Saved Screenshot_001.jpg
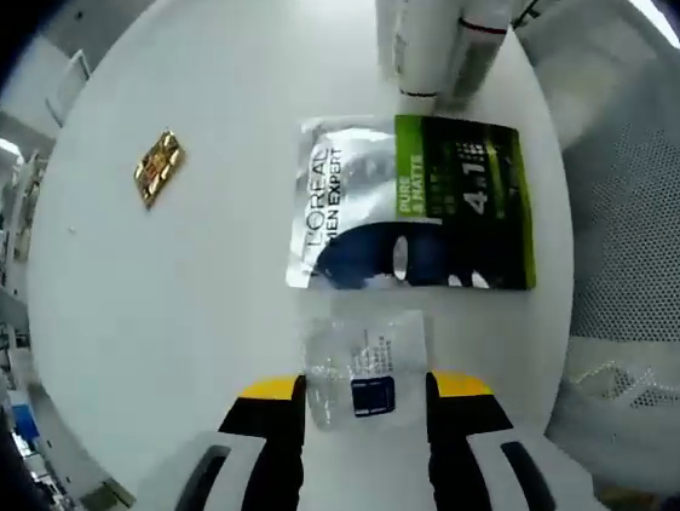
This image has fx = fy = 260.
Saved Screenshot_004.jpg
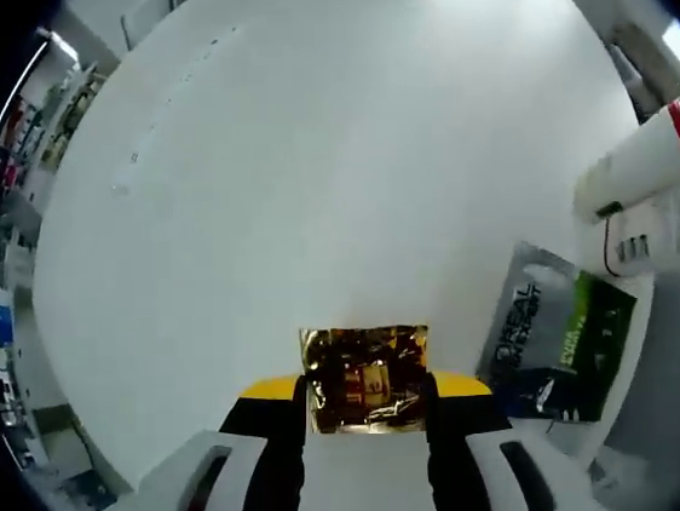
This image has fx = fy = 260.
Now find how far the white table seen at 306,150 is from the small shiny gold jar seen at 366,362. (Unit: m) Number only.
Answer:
0.14
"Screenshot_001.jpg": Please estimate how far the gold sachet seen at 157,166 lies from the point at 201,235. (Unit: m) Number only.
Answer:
0.10
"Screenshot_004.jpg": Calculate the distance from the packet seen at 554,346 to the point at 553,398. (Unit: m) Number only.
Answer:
0.04
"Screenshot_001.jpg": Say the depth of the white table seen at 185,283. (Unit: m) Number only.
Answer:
0.17
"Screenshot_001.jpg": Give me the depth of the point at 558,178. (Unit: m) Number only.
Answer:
0.13
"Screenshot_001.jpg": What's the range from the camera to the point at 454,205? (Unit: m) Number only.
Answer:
0.14
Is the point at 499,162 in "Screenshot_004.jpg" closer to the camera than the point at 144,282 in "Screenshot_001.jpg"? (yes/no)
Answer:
Yes.
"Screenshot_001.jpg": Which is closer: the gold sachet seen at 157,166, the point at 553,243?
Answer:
point at 553,243
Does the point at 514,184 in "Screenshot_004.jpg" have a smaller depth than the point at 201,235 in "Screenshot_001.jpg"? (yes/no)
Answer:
Yes.
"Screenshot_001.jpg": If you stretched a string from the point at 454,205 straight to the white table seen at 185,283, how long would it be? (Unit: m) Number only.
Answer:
0.19
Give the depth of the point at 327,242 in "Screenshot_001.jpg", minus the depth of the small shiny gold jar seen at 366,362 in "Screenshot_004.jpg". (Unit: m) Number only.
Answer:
0.04
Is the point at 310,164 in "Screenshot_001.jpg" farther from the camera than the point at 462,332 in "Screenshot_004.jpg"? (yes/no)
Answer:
Yes.
